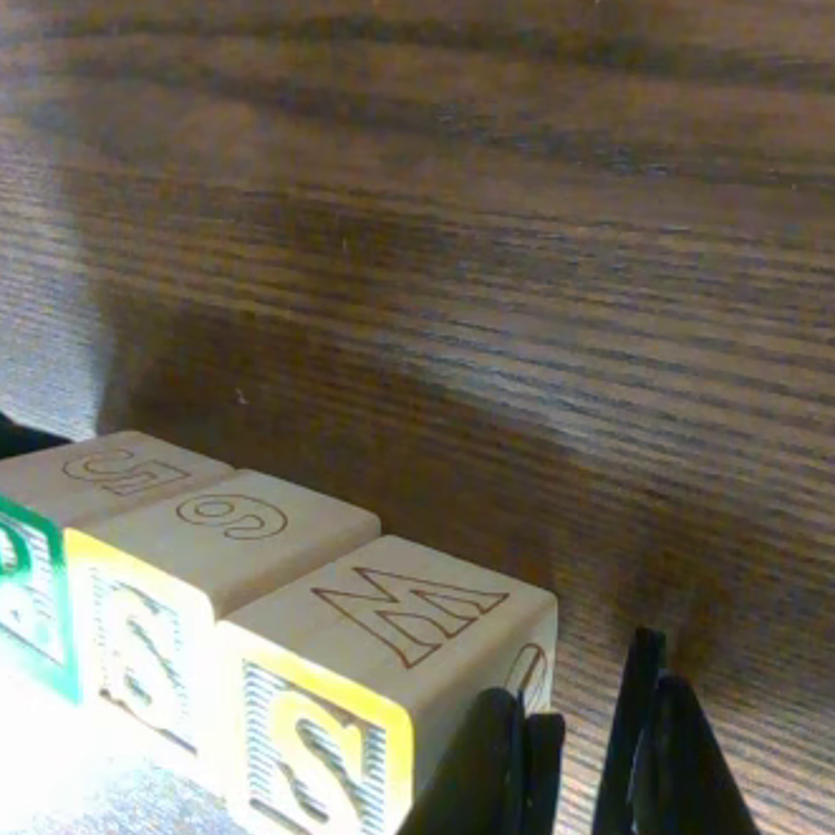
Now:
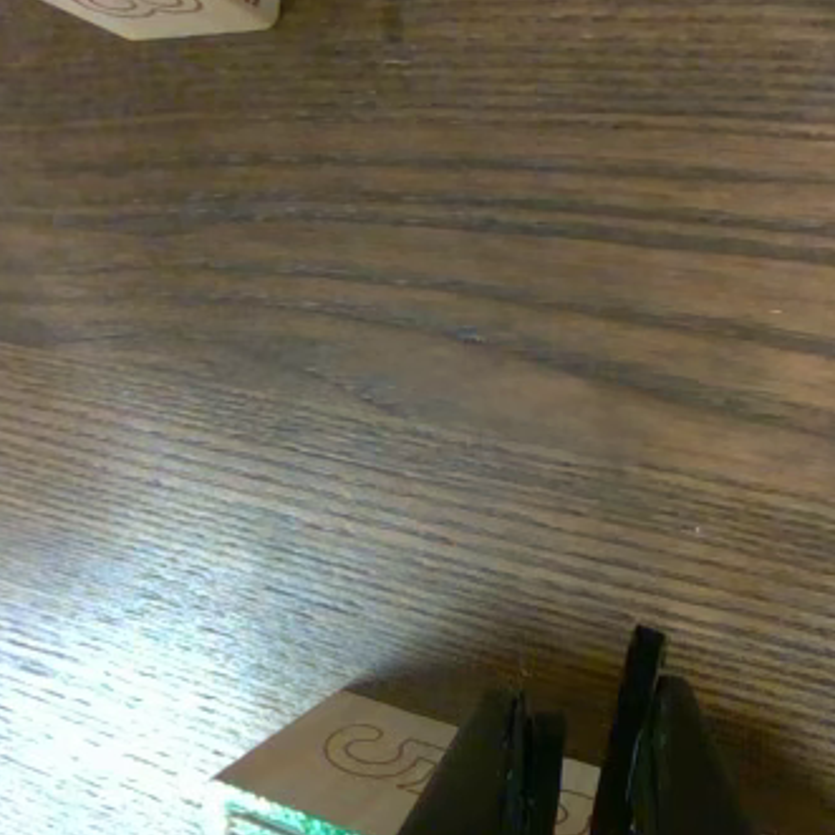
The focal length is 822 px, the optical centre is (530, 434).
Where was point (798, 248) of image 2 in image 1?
out of view
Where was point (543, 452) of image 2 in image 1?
[229, 184]
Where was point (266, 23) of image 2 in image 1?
out of view
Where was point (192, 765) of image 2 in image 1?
hidden
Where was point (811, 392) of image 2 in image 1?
[413, 85]
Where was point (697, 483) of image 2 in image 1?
[339, 197]
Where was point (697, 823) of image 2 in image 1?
on the gripper
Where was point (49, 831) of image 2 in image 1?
out of view
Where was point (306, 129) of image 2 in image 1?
out of view
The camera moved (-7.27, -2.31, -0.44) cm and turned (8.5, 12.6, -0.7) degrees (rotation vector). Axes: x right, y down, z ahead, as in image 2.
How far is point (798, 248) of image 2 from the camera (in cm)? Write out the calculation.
Same point in image 1: out of view, so can't triangulate
Depth by eye: about 10.4 cm
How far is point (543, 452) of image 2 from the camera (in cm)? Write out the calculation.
Same point in image 1: (229, 184)
Lens distortion: small
Corrected for the turn = (229, 184) rotated by (-8.5, -12.6, 0.7) degrees = (21, 288)
Disparity in x = 21 - 543 = -522 px
Pixels from centre = 21 - 530 = -509 px
Depth = (focal length * move right - pixels from centre * move ahead) / disparity = (822 * (-7.27) - (-509) * (-0.44)) / (-522) = (-5975.94 - 223.96) / (-522) = -6199.9 / (-522) = 11.9 cm
